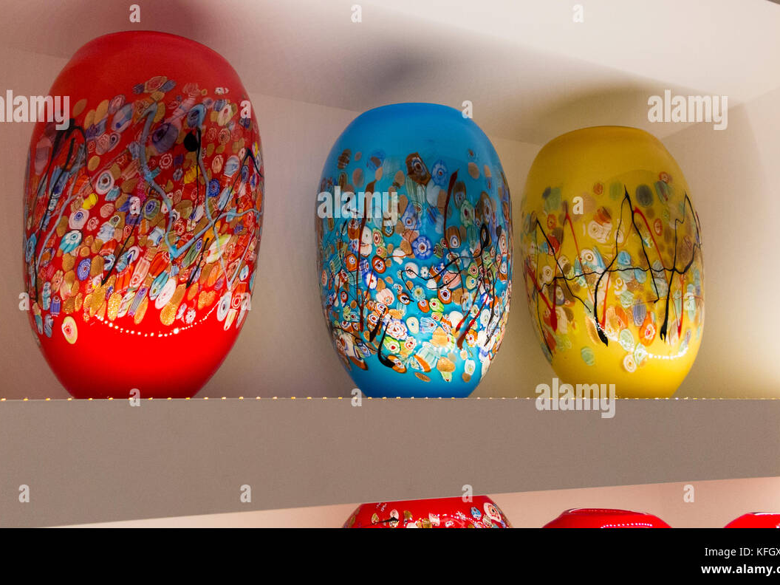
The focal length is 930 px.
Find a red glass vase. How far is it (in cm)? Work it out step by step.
Location: (142, 218)
Edge pixels: (127, 397), (156, 34)
Apparent span = √((156 − 127)² + (397 − 34)²) = 364 px
Real span ≈ 31.9 cm
Depth = focal length × real span ÷ apparent span = 930 × 31.9 ÷ 364 = 81.5 cm
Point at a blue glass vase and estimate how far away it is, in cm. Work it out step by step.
Location: (414, 251)
Edge pixels: (411, 104), (419, 395)
Apparent span = √((419 − 411)² + (395 − 104)²) = 291 px
Real span ≈ 28.6 cm
Depth = focal length × real span ÷ apparent span = 930 × 28.6 ÷ 291 = 91.4 cm
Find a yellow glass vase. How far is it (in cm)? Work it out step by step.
Location: (613, 261)
Edge pixels: (592, 128), (634, 397)
Apparent span = √((634 − 592)² + (397 − 128)²) = 272 px
Real span ≈ 30.0 cm
Depth = focal length × real span ÷ apparent span = 930 × 30.0 ÷ 272 = 102.6 cm
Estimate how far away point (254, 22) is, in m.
0.972
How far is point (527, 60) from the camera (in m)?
1.076
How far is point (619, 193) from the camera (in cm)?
102.6
